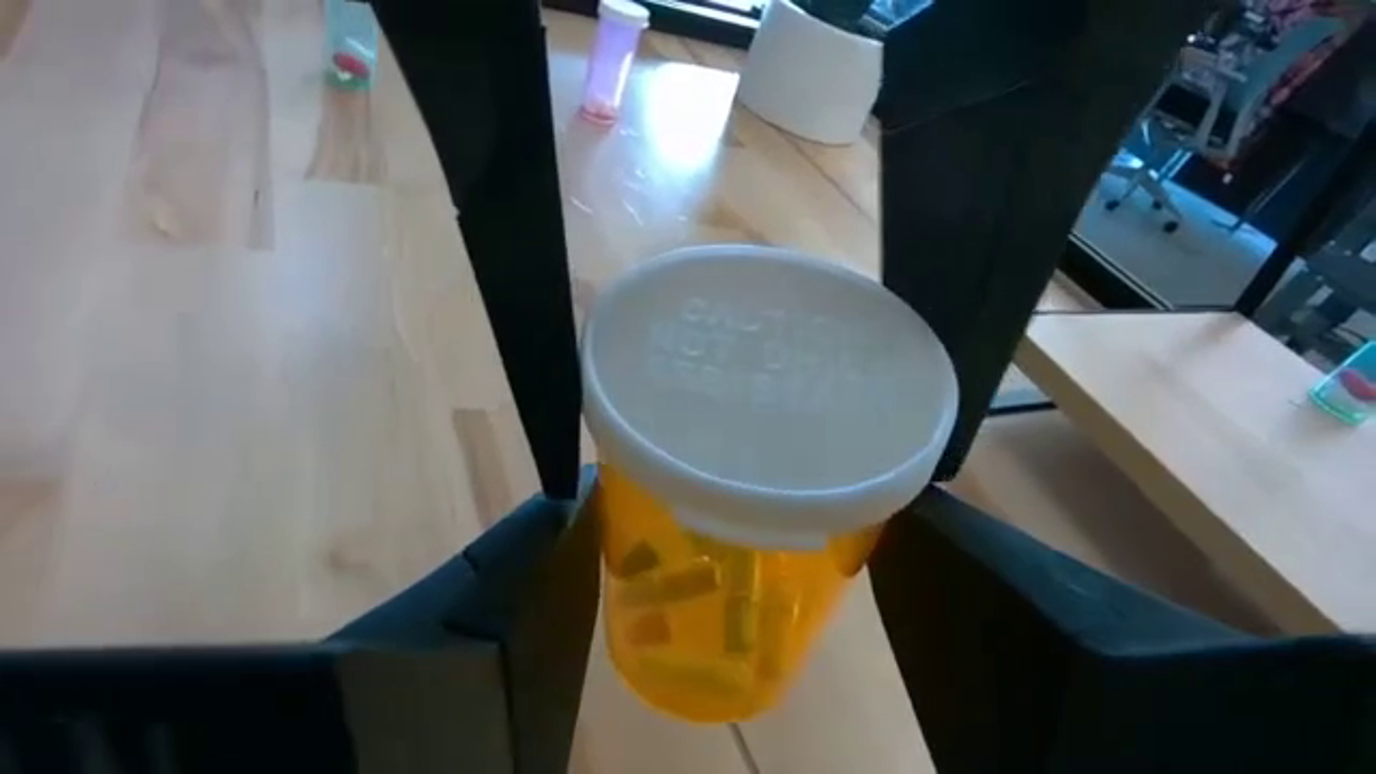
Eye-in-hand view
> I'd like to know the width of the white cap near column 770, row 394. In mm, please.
about 42 mm
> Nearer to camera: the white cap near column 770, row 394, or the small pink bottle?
the white cap
